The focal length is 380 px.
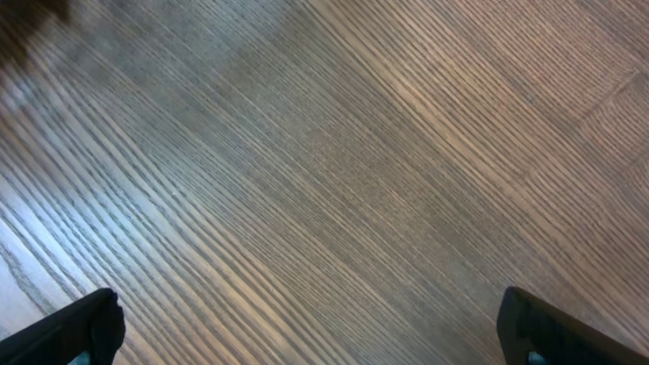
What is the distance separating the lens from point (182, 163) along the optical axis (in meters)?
0.216

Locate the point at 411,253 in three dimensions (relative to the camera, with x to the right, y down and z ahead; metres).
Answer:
(0.049, 0.041, 0.217)

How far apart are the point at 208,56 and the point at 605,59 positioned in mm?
213

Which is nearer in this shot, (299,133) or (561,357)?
(561,357)

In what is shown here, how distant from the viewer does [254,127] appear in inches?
8.34

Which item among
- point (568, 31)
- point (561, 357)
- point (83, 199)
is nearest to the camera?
point (561, 357)

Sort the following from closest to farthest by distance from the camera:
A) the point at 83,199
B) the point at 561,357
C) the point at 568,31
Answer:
the point at 561,357, the point at 568,31, the point at 83,199

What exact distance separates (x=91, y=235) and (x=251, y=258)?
10.0cm

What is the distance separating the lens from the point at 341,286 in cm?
22.1

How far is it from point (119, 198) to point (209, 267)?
2.69 inches

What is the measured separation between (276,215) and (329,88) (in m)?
0.078

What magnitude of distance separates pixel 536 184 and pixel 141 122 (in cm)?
22.5

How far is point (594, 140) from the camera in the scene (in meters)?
0.206

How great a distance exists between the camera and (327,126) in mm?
210

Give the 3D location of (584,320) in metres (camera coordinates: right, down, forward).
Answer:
(0.147, 0.078, 0.218)

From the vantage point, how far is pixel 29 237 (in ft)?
0.742

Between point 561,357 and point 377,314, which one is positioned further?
point 377,314

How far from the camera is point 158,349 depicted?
9.10 inches

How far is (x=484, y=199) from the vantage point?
212 millimetres

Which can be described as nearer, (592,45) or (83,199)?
(592,45)

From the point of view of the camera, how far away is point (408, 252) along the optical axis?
0.217 metres

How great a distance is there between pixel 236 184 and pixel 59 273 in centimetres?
12.7

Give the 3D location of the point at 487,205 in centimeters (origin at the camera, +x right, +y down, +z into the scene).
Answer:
(9.0, 1.3, 21.2)
